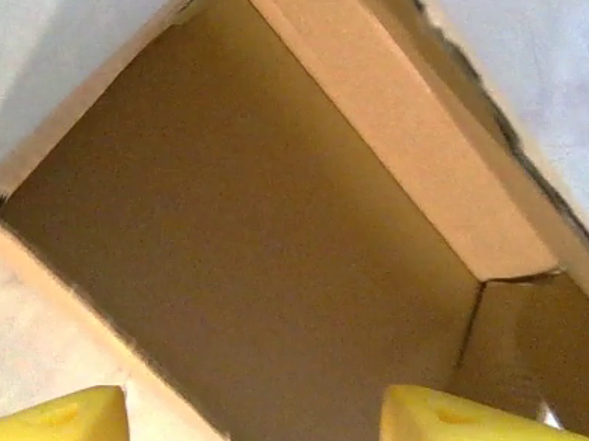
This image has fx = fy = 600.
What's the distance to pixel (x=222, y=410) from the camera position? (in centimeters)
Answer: 19.4 centimeters
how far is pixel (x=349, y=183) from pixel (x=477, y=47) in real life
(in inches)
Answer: 5.8 inches
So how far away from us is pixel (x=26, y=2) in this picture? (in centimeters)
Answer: 17.3 centimeters
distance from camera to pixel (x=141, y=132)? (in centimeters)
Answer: 19.0 centimeters
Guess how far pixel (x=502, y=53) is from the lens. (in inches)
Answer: 14.1 inches
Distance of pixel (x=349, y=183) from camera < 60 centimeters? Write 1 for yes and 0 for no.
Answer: 1
